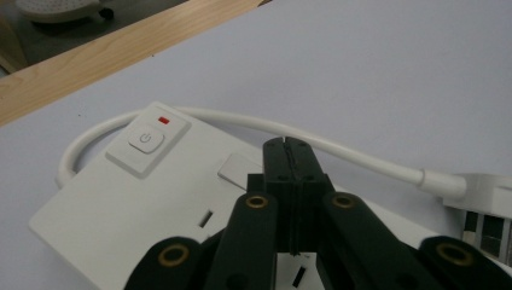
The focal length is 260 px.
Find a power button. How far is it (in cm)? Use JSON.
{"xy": [146, 137], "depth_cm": 13.4}
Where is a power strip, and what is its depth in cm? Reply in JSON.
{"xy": [157, 190], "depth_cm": 12.1}
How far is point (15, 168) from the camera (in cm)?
16.2
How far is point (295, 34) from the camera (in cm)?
22.1
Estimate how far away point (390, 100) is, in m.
0.176
